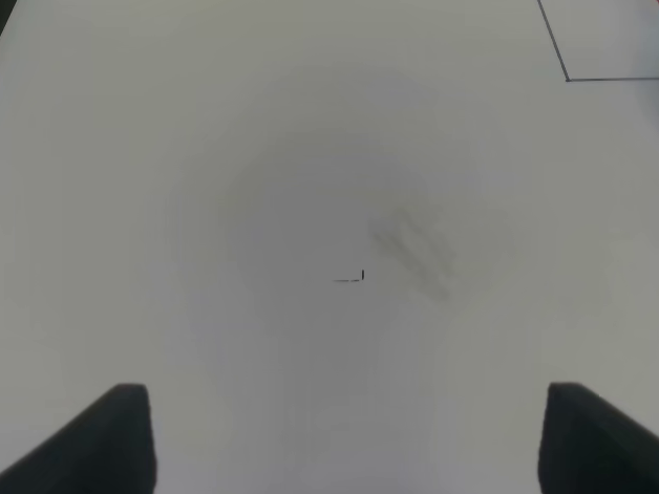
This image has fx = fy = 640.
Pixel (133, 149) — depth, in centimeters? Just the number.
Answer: 45.2
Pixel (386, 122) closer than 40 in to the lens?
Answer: yes
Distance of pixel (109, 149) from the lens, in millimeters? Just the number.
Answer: 452
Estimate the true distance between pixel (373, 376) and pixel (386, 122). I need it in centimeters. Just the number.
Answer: 19.6
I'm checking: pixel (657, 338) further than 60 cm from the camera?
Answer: no
